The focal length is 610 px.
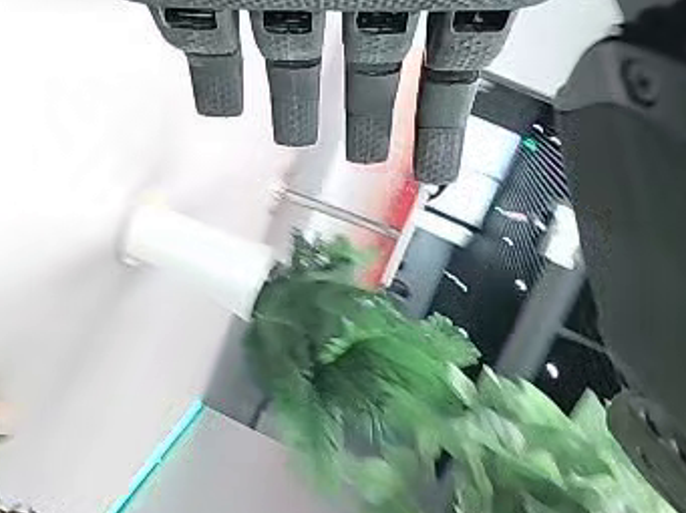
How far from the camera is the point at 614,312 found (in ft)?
0.27

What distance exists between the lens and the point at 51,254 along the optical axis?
1390 millimetres

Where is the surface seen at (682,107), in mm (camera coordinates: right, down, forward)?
(32, -14, 59)

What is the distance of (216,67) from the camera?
5.68 inches

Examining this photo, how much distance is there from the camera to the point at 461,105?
153 mm

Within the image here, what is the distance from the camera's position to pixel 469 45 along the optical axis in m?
0.12

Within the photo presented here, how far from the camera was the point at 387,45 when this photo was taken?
124 mm

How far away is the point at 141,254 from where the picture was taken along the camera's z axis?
172.8 cm

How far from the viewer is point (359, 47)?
0.413ft

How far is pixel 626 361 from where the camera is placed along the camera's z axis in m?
0.09
